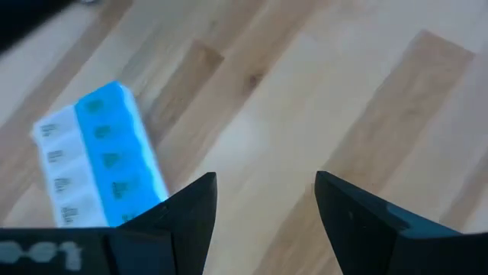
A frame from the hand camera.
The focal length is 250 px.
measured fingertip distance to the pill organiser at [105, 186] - 0.154 metres.
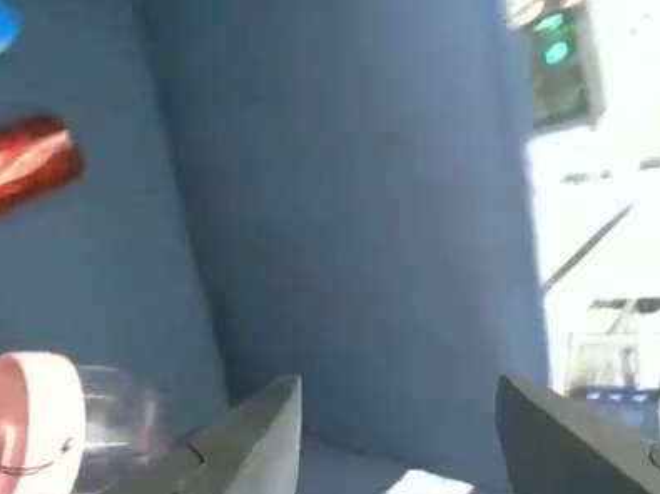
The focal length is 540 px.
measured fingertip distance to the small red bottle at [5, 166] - 0.301 metres.
